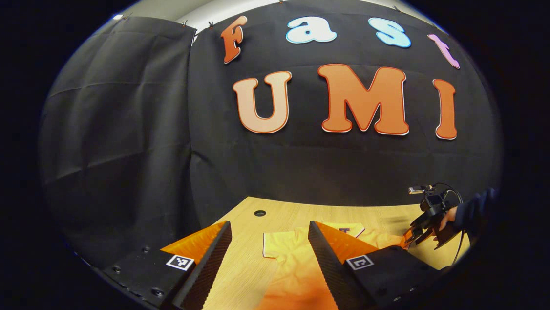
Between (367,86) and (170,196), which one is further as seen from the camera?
(170,196)

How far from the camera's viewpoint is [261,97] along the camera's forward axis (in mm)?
687

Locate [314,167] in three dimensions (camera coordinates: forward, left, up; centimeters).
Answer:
(67.8, -17.5, -6.3)

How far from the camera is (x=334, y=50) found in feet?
1.65

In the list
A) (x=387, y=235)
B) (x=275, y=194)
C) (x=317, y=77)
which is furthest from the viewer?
(x=275, y=194)

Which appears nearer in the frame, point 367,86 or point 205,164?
point 367,86

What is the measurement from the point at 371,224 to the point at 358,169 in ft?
0.91

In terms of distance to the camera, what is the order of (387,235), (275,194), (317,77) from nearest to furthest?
1. (387,235)
2. (317,77)
3. (275,194)

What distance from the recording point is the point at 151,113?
23.12 inches

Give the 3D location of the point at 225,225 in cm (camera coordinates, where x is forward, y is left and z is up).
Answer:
(13.6, 4.9, -7.9)

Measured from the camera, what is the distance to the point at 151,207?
0.55 m

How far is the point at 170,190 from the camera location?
673 mm

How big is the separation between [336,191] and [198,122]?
0.82 metres

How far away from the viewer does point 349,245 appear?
0.09m

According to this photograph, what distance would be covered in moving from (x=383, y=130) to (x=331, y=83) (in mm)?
301

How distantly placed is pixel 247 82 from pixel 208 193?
70.5 cm

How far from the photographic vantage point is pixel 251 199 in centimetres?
84.0

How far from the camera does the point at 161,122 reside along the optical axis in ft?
2.13

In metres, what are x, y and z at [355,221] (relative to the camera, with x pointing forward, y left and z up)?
(0.538, -0.340, -0.315)

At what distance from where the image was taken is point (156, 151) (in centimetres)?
61.8

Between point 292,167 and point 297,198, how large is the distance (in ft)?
0.62

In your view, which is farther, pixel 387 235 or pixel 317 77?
pixel 317 77

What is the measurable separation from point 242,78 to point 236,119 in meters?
0.24
